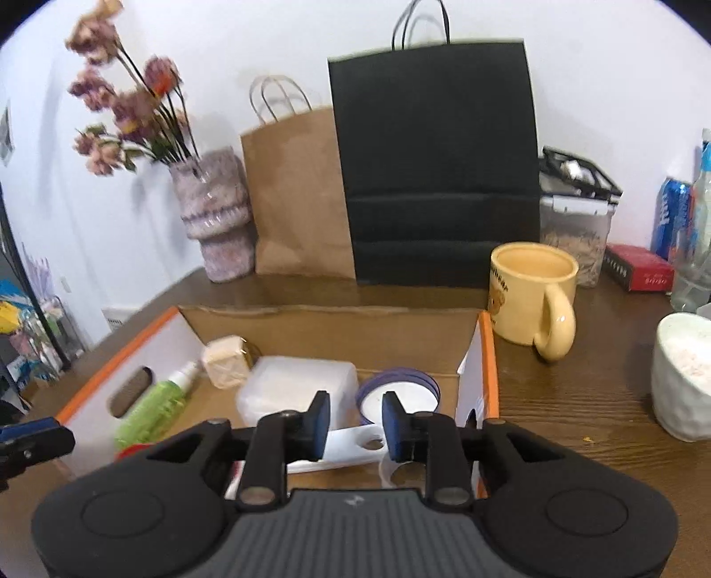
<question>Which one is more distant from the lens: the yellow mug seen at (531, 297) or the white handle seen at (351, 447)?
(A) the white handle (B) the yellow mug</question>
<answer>B</answer>
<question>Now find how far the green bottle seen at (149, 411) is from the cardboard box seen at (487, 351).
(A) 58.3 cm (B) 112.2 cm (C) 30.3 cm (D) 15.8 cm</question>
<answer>C</answer>
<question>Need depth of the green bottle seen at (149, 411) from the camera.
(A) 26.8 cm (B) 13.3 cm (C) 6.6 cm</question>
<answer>A</answer>
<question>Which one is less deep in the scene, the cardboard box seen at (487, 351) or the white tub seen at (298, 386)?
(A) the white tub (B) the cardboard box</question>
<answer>B</answer>
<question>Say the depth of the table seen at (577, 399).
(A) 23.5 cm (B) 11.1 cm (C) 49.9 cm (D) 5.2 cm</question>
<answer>A</answer>
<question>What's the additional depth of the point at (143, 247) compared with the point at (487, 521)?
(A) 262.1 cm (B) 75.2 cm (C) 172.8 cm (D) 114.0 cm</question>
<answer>B</answer>
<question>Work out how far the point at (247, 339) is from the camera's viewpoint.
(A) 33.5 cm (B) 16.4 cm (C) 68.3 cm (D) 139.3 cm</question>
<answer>A</answer>
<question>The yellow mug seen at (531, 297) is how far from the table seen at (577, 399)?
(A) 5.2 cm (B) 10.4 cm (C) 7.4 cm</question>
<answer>B</answer>
